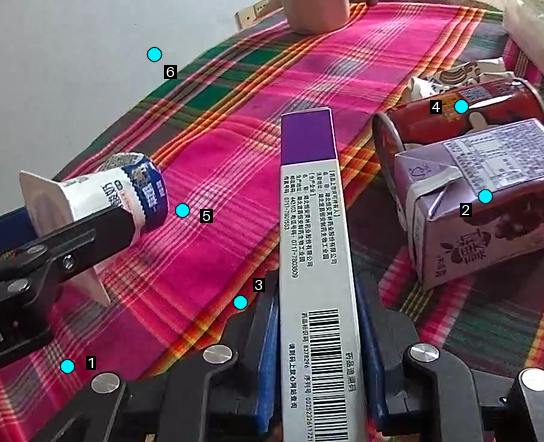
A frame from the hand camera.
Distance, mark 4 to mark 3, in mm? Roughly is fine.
139 millimeters
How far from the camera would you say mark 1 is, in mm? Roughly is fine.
173 millimeters
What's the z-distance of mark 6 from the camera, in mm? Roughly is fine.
1132 millimeters
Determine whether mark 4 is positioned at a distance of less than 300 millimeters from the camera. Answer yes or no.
Yes
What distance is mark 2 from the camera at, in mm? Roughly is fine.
111 millimeters
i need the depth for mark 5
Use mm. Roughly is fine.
231 millimeters
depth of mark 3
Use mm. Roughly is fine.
175 millimeters
